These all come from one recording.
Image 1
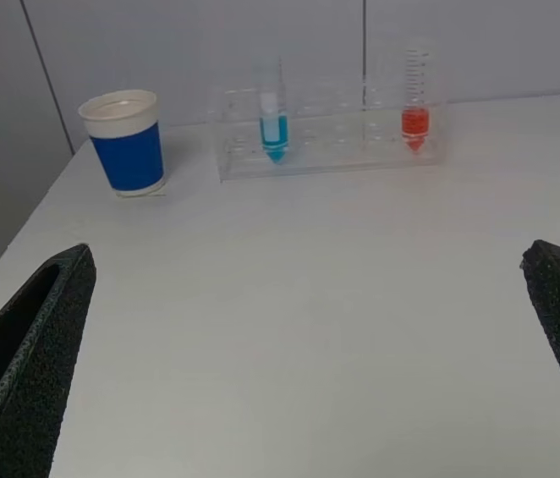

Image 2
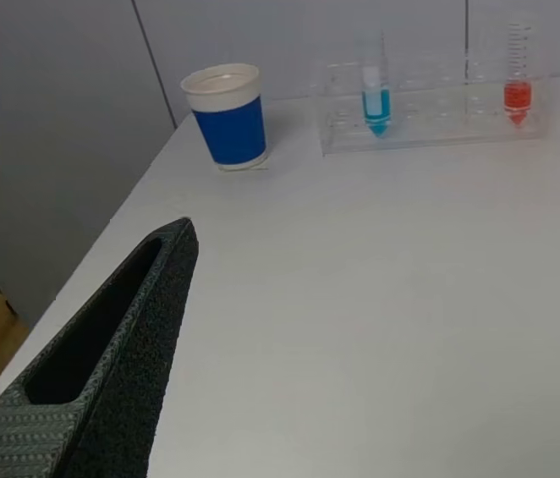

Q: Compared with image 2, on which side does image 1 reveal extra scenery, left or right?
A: right
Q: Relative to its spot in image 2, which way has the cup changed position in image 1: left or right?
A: left
